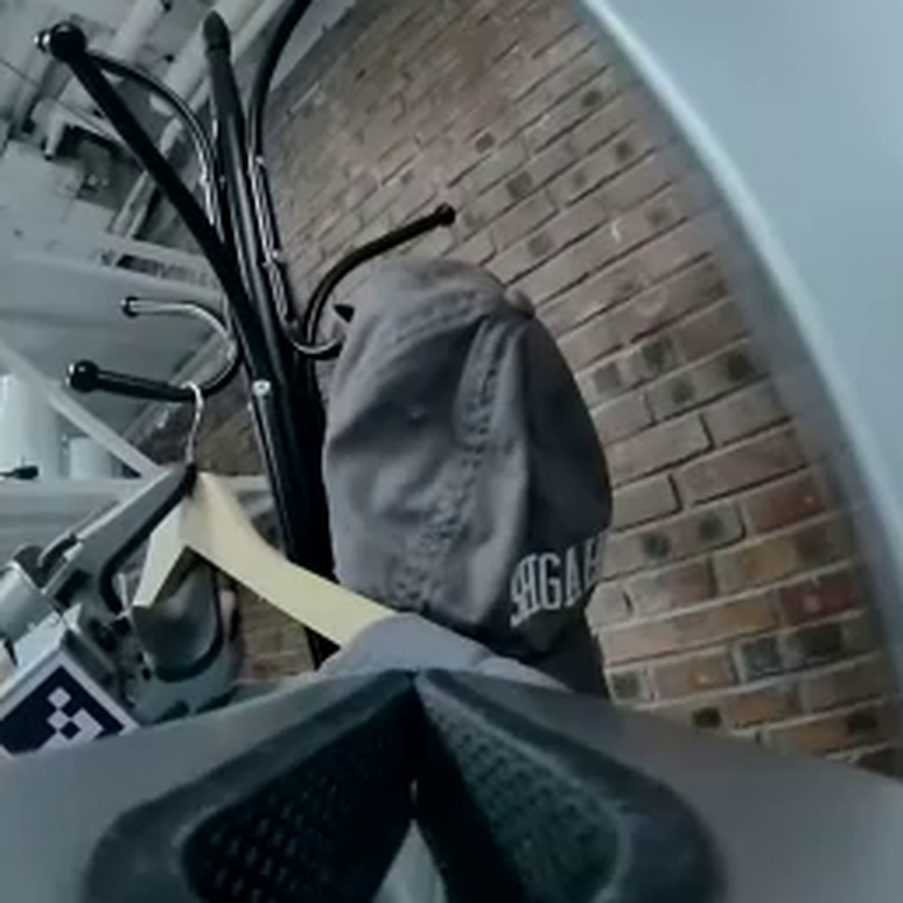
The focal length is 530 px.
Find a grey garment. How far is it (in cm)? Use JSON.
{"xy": [460, 460], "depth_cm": 22.0}
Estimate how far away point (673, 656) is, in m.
0.639
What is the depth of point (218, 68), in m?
0.400
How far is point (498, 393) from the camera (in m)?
0.208
